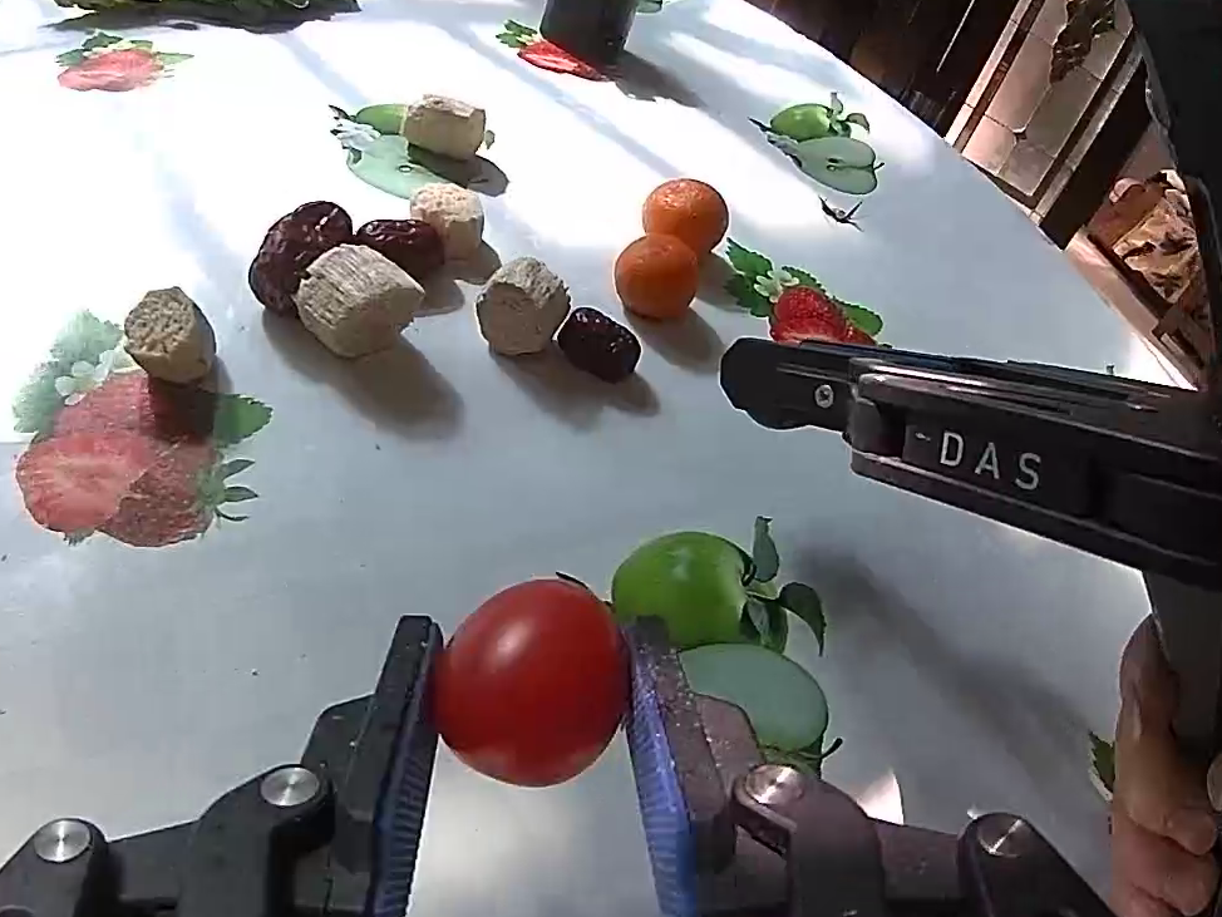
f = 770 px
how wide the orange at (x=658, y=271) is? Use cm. Approx. 3.1 cm
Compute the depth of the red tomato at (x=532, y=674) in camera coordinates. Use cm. Approx. 9.9 cm
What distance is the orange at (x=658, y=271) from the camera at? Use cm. Approx. 26.5 cm
